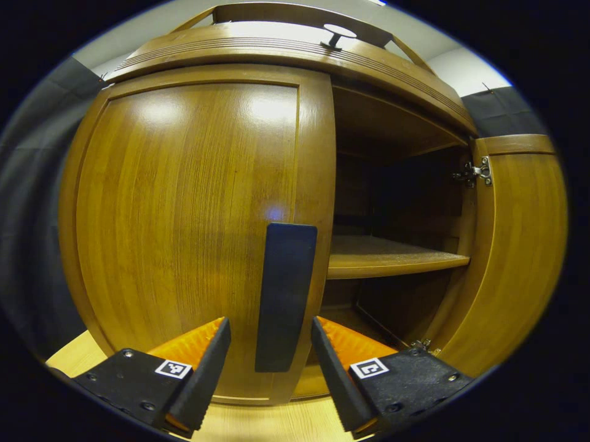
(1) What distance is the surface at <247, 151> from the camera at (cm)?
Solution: approximately 13.2 cm
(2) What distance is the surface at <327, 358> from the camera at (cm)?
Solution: approximately 7.9 cm
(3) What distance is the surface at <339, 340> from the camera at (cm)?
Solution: approximately 9.5 cm
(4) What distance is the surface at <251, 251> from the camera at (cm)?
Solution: approximately 13.8 cm
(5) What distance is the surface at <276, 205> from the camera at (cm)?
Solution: approximately 13.8 cm
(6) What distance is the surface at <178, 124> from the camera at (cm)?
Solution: approximately 11.9 cm
